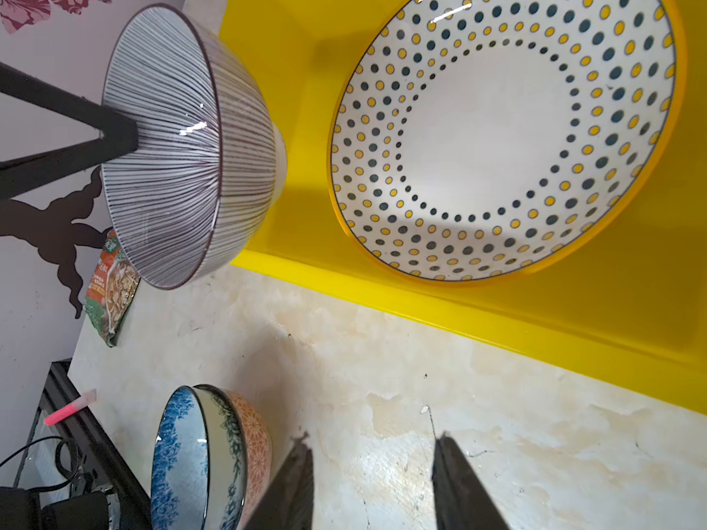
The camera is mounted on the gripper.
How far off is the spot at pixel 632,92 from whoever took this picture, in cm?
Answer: Approximately 17.8 centimetres.
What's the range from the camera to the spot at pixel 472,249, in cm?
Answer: Roughly 22.0 centimetres from the viewpoint.
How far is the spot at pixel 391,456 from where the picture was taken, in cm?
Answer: The depth is 27.7 centimetres.
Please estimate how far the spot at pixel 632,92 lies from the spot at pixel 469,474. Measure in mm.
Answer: About 196 millimetres, straight-line.
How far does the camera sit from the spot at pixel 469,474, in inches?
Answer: Roughly 3.1 inches from the viewpoint.
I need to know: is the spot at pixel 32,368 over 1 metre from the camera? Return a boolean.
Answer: false
